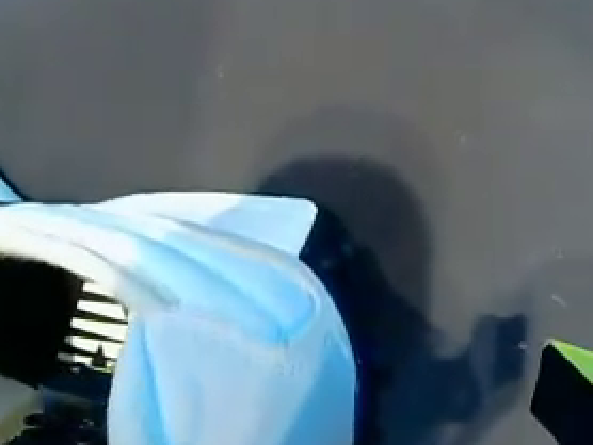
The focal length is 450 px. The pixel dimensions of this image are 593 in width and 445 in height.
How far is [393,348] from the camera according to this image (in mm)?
155

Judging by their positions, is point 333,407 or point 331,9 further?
point 331,9

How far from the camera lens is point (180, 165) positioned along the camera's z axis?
6.34 inches

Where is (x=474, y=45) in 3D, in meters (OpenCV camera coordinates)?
(0.064, -0.066, 0.147)

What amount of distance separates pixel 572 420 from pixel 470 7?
0.145 metres

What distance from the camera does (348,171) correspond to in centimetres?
15.4

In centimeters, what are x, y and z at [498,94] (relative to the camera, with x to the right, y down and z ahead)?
(7.3, -4.7, 14.7)

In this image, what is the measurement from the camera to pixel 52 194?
0.168 meters

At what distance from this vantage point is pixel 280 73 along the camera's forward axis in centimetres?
15.6

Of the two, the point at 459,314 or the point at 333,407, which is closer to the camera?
the point at 333,407

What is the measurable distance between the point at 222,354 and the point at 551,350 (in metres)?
0.077

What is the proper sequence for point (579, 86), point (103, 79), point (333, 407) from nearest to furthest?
1. point (333, 407)
2. point (579, 86)
3. point (103, 79)

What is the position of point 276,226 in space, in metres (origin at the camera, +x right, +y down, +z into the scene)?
(-0.006, 0.001, 0.137)

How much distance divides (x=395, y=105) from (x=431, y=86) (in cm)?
1.5

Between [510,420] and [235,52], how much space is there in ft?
0.581

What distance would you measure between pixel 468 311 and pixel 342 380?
8.8 centimetres

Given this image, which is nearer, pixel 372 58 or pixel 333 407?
pixel 333 407

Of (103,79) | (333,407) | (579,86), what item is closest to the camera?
(333,407)

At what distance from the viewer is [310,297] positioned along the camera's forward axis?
93mm

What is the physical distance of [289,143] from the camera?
156mm

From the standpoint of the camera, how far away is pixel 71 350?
12.9 centimetres

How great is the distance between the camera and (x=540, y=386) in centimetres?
9.3

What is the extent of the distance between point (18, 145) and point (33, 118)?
0.014 metres
